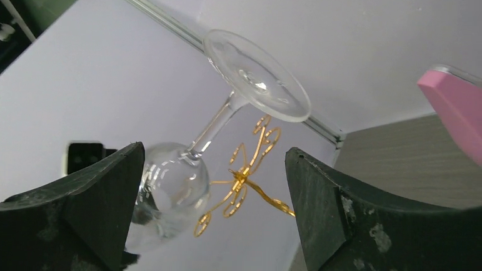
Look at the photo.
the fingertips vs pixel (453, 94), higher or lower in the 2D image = lower
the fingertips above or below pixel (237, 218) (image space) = above
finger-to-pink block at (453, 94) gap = 40 cm
